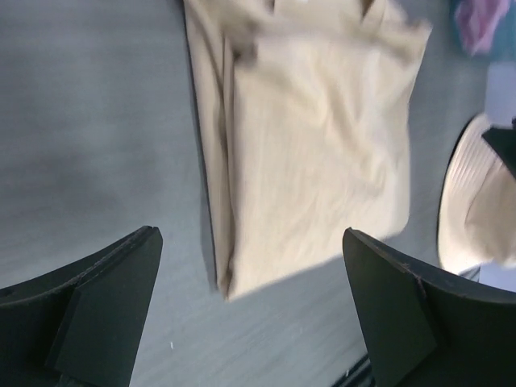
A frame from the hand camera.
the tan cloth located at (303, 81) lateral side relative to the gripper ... Right.
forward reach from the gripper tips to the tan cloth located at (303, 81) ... 0.13 metres.
